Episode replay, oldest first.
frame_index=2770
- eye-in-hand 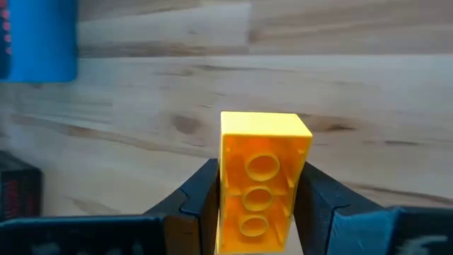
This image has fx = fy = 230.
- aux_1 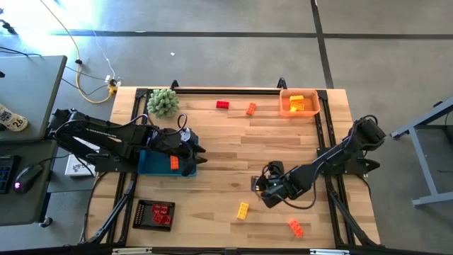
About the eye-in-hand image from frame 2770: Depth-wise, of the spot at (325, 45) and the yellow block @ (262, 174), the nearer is the yellow block @ (262, 174).
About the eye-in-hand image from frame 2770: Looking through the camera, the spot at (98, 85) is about 28.1 centimeters away.
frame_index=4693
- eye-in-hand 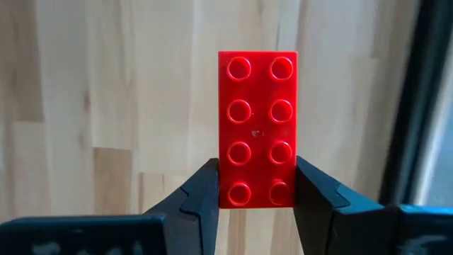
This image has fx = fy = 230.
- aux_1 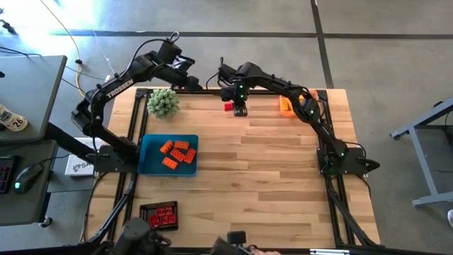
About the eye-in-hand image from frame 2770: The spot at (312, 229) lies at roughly 7.4 centimeters from the camera.
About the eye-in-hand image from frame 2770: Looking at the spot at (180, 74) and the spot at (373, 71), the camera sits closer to the spot at (373, 71).
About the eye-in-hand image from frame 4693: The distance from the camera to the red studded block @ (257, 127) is 8.8 centimeters.
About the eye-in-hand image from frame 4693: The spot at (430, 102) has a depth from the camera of 19.8 centimeters.
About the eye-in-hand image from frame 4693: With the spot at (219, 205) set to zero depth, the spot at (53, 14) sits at 10.3 centimeters.
